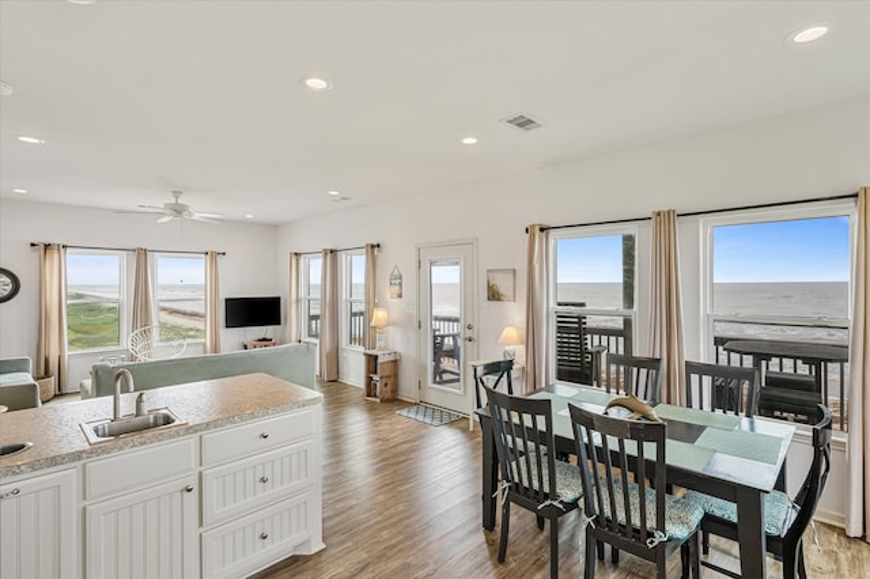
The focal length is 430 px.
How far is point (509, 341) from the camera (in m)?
4.582
